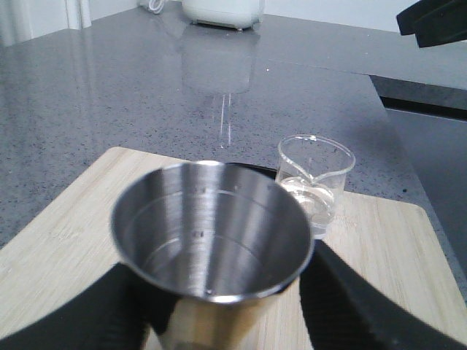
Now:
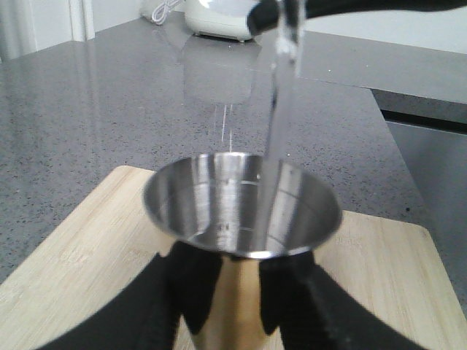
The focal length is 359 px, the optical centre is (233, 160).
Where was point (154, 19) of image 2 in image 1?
[151, 8]
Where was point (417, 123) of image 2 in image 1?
[416, 110]
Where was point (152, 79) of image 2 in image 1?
[149, 65]
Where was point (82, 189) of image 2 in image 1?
[75, 170]
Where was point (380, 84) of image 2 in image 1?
[379, 70]
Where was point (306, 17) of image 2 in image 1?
moved
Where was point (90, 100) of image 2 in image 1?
[85, 86]
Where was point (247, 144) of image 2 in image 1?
[243, 127]
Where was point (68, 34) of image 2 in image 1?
[64, 22]
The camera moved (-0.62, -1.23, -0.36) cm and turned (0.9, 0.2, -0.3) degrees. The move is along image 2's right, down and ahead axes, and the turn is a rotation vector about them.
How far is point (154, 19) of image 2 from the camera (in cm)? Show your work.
In image 1: (151, 8)
Lens distortion: small
With the camera's turn undone = (151, 8) rotated by (-0.9, -0.2, 0.3) degrees = (151, 14)
Disparity in y = 14 - 19 = -5 px, too small to triangulate
Estimated depth ≈ 100.8 cm
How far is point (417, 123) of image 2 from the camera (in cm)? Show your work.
In image 1: (416, 110)
Lens distortion: small
With the camera's turn undone = (416, 110) rotated by (-0.9, -0.2, 0.3) degrees = (414, 117)
Disparity in y = 117 - 123 = -6 px, too small to triangulate
Estimated depth ≈ 74.3 cm
